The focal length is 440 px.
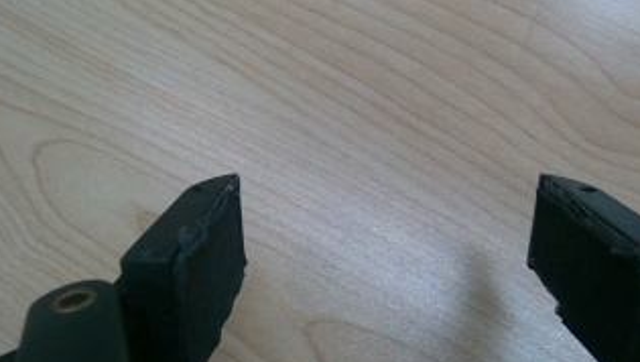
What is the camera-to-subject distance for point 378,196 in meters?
0.13

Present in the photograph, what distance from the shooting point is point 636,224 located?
69mm

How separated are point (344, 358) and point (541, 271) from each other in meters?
0.05

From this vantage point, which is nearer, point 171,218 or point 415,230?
point 171,218

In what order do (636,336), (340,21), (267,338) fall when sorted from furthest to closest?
(340,21) → (267,338) → (636,336)

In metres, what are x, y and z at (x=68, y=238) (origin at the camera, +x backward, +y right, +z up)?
(-0.128, -0.070, -0.016)

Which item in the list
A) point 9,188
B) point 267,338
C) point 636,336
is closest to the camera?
point 636,336

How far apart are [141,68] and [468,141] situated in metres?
0.11

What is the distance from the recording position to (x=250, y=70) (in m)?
0.15

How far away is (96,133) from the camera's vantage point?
143 mm

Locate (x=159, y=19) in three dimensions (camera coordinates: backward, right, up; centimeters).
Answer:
(-16.1, -5.7, 5.8)

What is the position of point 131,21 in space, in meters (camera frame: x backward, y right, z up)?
(-0.161, -0.067, 0.057)

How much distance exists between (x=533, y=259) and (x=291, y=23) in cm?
11.1

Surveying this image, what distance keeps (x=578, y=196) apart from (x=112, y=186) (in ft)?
0.40

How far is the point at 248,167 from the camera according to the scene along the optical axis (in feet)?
0.44

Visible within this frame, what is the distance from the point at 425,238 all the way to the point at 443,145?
0.03 meters

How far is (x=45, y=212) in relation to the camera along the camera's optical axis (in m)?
0.13

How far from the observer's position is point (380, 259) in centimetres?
12.2

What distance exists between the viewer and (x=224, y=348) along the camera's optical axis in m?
0.11

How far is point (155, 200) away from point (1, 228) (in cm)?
4.3

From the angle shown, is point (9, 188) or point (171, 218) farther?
point (9, 188)

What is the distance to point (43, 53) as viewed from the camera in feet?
0.51

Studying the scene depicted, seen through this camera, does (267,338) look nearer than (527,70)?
Yes
